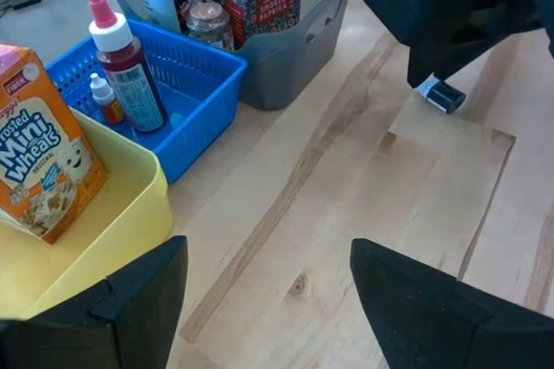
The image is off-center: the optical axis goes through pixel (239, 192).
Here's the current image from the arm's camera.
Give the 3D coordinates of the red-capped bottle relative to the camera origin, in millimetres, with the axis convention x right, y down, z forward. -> [-87, -90, 255]
